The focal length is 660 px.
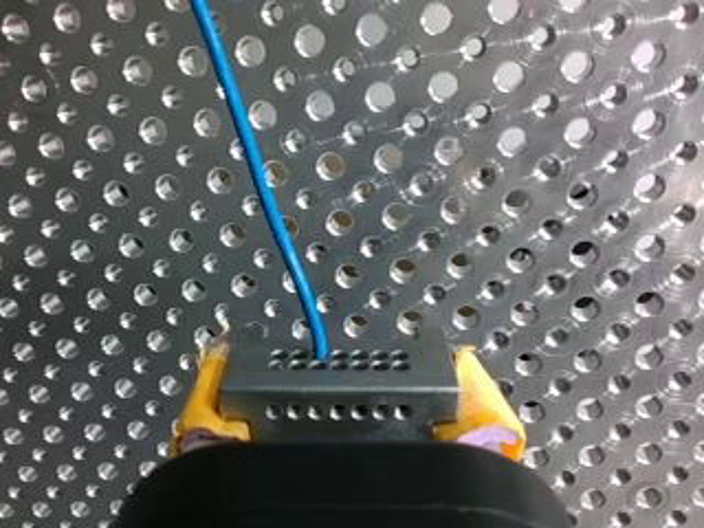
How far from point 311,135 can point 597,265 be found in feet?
0.346

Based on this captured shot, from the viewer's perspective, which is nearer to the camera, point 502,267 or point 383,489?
point 383,489

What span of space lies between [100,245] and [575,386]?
18.3 centimetres

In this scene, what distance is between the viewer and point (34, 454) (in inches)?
11.39

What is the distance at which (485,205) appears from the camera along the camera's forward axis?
22.4 centimetres

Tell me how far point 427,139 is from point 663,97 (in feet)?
0.233

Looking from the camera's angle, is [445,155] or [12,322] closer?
[445,155]

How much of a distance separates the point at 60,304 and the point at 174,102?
0.098m

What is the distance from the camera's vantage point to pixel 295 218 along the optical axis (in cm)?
23.4

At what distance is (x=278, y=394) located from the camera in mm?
110

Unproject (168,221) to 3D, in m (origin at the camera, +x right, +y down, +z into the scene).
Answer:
(-0.067, -0.016, 0.241)

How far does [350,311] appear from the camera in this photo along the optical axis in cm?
24.4

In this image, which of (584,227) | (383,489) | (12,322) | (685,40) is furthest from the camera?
(12,322)

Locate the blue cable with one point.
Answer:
(267, 199)

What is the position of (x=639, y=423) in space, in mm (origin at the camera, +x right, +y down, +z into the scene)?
(104, 58, 244)

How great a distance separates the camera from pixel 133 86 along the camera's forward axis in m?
0.226

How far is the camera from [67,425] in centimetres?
28.0

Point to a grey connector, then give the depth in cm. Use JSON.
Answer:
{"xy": [339, 383], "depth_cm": 11.0}

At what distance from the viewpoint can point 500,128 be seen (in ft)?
0.705
